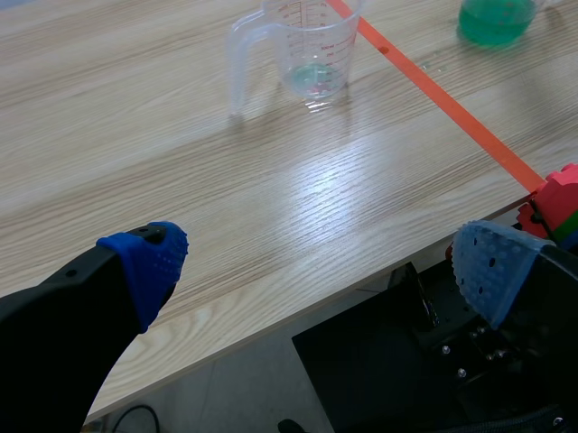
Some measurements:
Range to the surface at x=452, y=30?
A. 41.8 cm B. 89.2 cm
A. 41.8 cm
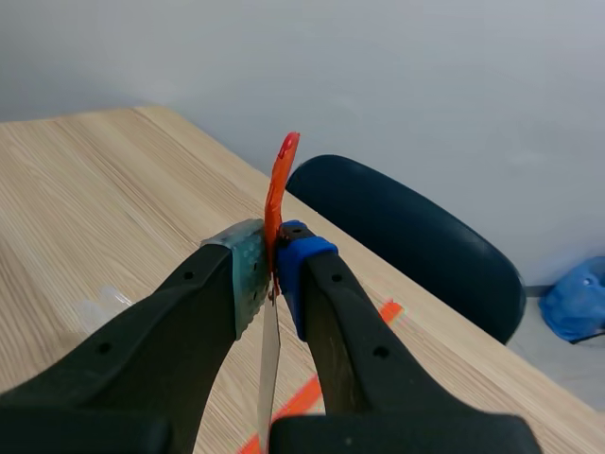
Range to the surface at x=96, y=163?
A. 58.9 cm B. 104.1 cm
A. 58.9 cm
